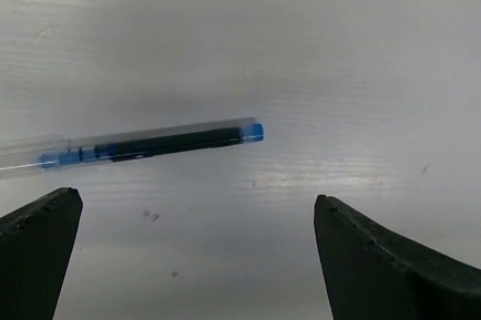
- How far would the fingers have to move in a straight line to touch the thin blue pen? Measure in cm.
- 7.9 cm
